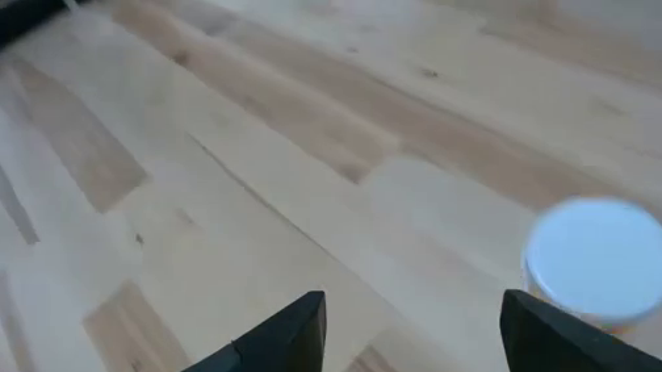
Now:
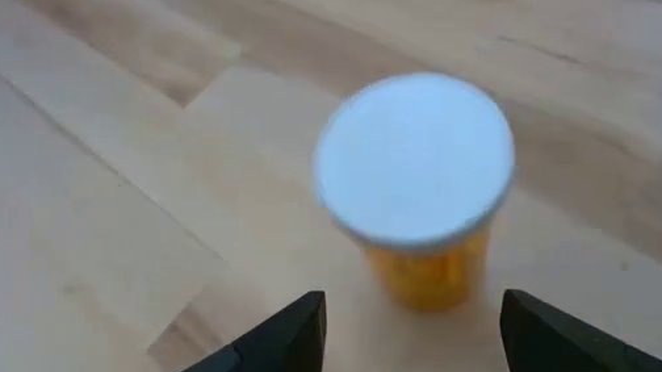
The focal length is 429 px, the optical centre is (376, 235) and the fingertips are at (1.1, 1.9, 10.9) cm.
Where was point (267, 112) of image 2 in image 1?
[427, 194]
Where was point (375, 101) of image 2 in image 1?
[569, 219]
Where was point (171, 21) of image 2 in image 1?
[340, 113]
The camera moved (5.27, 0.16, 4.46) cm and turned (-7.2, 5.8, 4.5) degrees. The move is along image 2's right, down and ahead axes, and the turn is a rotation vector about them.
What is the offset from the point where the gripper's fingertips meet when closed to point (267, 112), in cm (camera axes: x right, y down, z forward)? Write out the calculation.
In image 1: (427, 194)
Lens distortion: small
With the camera's turn undone = (427, 194) rotated by (7.2, -5.8, -4.5) degrees = (378, 137)
Disparity in x = 378 - 267 = 111 px
Pixels from centre = 378 - 376 = 2 px
Depth = (focal length · move right - pixels from centre · move ahead) / disparity = (429 · 5.27 - 2 · 4.46) / 111 = (2260.83 - 8.92) / 111 = 2251.91 / 111 = 20.3 cm
Right of the camera = (x - centre x) · depth / focal length = (267 - 376) · 20.3 / 429 = -5.2 cm
Down from the camera = (y - centre y) · depth / focal length = (112 - 235) · 20.3 / 429 = -5.8 cm
Offset = (right, down, depth) - fingertips = (-5.2, -5.8, 20.3) - (1.1, 1.9, 10.9) = (-6.3, -7.7, 9.4) cm
If I closed now, would that point be between the fingertips? no
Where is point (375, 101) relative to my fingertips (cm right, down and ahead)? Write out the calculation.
In image 1: (569, 219)
Lens distortion: small
With the camera's turn undone = (569, 219) rotated by (7.2, -5.8, -4.5) degrees = (517, 153)
Disparity in x = 517 - 375 = 142 px
Pixels from centre = 517 - 376 = 141 px
Depth = (focal length · move right - pixels from centre · move ahead) / disparity = (429 · 5.27 - 141 · 4.46) / 142 = (2260.83 - 628.86) / 142 = 1631.97 / 142 = 11.5 cm
Right of the camera = (x - centre x) · depth / focal length = (375 - 376) · 11.5 / 429 = 0.0 cm
Down from the camera = (y - centre y) · depth / focal length = (101 - 235) · 11.5 / 429 = -3.6 cm
Offset = (right, down, depth) - fingertips = (0.0, -3.6, 11.5) - (1.1, 1.9, 10.9) = (-1.1, -5.5, 0.6) cm
If I closed now, would that point be between the fingertips? no
